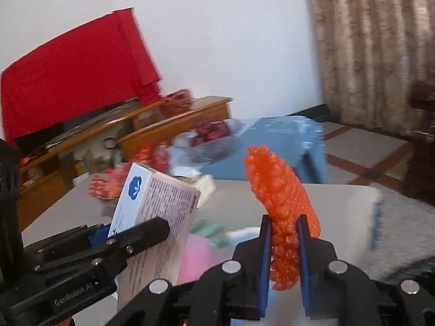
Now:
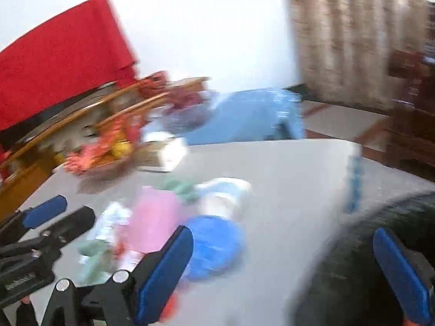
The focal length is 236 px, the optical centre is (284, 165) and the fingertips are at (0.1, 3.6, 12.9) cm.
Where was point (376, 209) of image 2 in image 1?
[393, 270]
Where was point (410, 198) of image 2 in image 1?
[424, 259]
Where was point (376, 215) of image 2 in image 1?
[393, 276]
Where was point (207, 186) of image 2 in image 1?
[238, 234]
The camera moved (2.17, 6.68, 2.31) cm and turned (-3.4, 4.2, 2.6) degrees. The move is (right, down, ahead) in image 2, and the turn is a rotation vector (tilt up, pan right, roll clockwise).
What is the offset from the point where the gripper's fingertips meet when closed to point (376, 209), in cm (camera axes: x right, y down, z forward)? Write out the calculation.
In image 1: (393, 270)
Lens distortion: too large to triangulate
Depth ≈ 26.7 cm
Right of the camera ≈ 11.1 cm
Down from the camera ≈ 5.3 cm
From the fingertips = (right, down, depth) − fingertips = (11.1, 5.3, 26.7) − (0.1, 3.6, 12.9) = (11.0, 1.7, 13.8) cm
Between the fingers? no
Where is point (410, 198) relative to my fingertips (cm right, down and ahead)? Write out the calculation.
In image 1: (424, 259)
Lens distortion: too large to triangulate
Depth ≈ 26.7 cm
Right of the camera ≈ 16.1 cm
Down from the camera ≈ 4.1 cm
From the fingertips = (right, down, depth) − fingertips = (16.1, 4.1, 26.7) − (0.1, 3.6, 12.9) = (16.0, 0.5, 13.8) cm
Between the fingers? no
